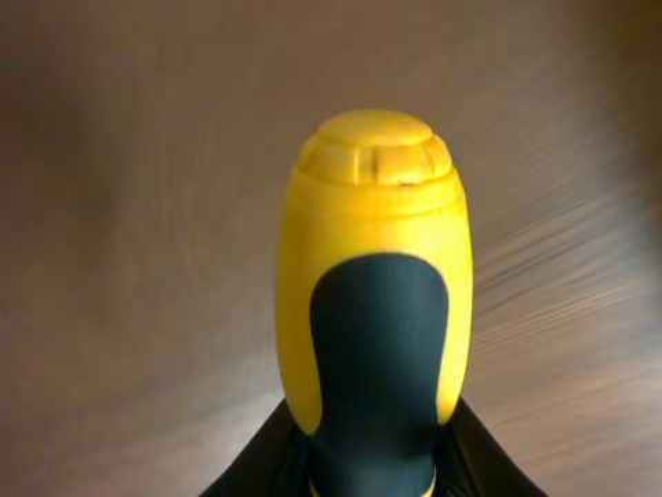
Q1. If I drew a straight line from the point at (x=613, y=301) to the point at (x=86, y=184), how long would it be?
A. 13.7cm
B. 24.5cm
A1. B. 24.5cm

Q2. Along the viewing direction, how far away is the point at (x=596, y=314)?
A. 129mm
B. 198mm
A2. B. 198mm

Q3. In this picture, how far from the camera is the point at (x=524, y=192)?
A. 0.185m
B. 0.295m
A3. A. 0.185m

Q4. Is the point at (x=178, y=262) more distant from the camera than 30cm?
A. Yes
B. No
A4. B. No

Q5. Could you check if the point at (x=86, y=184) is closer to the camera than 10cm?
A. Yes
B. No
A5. B. No

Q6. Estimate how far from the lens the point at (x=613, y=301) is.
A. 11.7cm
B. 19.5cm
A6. B. 19.5cm

